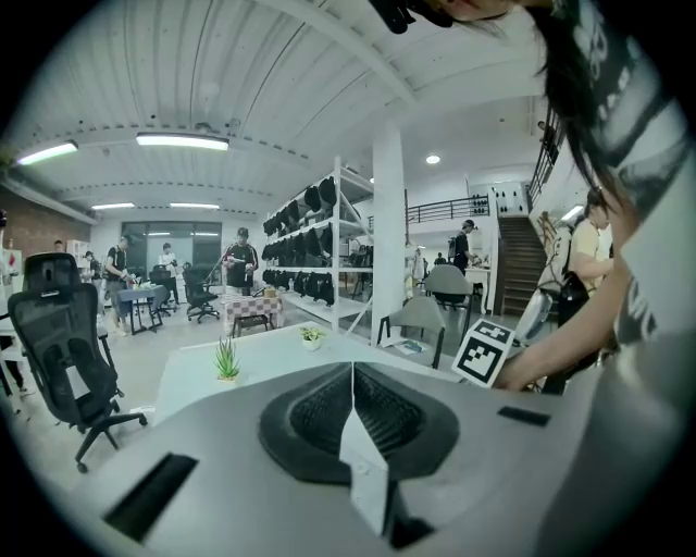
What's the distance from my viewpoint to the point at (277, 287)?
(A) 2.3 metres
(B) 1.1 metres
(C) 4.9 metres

(A) 2.3 metres

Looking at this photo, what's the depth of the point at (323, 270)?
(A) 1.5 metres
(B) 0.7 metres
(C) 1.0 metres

(A) 1.5 metres

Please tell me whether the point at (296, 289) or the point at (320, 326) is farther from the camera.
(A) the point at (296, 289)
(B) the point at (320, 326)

(A) the point at (296, 289)

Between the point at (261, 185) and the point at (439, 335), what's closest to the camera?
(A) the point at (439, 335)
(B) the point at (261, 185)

(A) the point at (439, 335)

